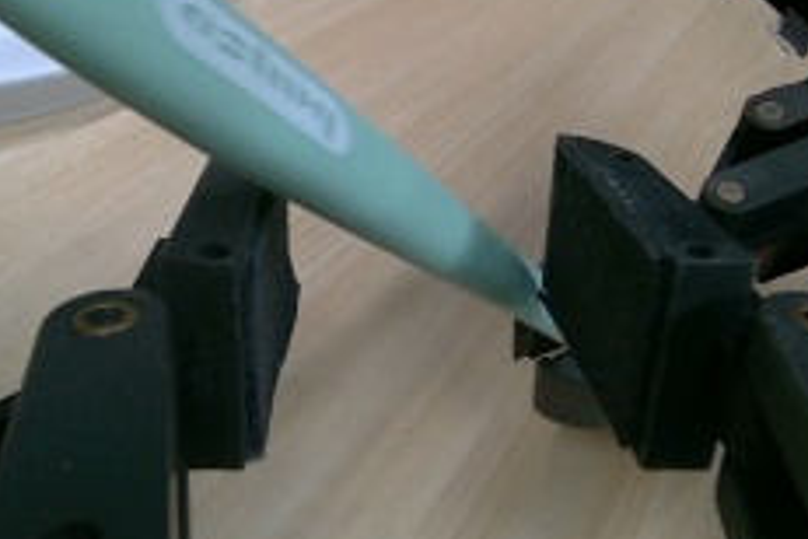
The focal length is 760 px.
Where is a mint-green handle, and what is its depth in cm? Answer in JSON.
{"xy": [155, 5], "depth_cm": 6.7}
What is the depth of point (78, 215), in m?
0.150
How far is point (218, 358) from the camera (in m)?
0.079
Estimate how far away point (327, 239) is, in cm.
17.9
